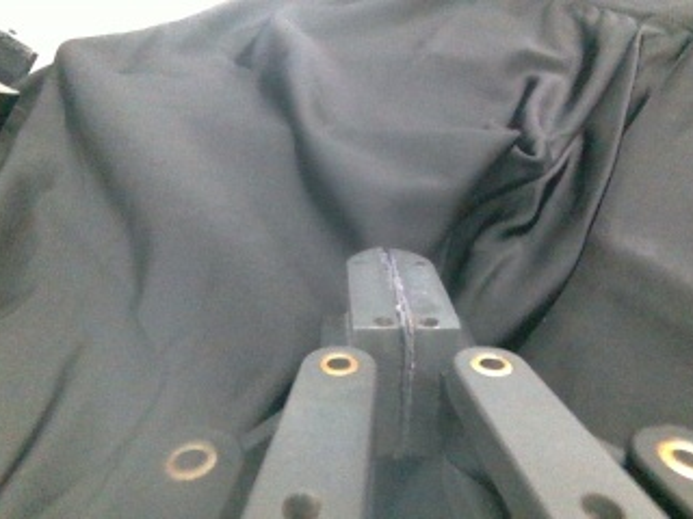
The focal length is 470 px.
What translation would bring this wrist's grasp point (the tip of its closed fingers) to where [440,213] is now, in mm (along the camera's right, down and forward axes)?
(21, -21, 34)

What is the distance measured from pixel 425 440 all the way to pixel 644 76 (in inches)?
7.76

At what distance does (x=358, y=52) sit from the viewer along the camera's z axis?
21.2cm

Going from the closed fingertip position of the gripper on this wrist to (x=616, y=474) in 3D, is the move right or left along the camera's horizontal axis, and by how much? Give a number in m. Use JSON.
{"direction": "right", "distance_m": 0.021}

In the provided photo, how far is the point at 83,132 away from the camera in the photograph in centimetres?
17.5

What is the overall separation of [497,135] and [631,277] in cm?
6.3

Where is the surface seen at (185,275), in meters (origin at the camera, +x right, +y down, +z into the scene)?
(-0.046, 0.005, 0.134)

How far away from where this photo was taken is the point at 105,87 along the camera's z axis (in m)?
0.180

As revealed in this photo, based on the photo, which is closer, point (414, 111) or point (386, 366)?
point (386, 366)

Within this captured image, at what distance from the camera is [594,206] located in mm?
151

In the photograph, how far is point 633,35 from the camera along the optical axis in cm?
21.4

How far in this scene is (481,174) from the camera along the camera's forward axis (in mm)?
155

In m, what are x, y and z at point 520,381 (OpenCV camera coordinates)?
(0.025, 0.017, 0.066)

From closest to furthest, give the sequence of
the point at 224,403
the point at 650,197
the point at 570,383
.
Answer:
the point at 224,403 → the point at 570,383 → the point at 650,197

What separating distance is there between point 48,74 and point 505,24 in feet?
0.666

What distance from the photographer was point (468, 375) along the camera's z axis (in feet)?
0.223

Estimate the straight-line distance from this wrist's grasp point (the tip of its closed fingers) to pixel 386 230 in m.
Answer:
0.036

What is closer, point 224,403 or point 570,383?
point 224,403

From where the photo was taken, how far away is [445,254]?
0.142 metres

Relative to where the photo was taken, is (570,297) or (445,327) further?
(570,297)

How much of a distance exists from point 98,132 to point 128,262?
5.5 cm

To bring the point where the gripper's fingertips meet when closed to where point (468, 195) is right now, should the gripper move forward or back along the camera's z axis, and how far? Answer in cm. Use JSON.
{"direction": "forward", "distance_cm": 3.9}

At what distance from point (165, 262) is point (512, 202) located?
10.9cm

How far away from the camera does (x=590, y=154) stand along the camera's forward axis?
16.8 cm

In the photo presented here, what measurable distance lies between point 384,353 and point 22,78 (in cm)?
20.1

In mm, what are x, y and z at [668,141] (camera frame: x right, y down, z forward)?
(123, -45, 179)

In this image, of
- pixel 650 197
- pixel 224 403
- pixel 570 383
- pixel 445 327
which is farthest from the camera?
pixel 650 197
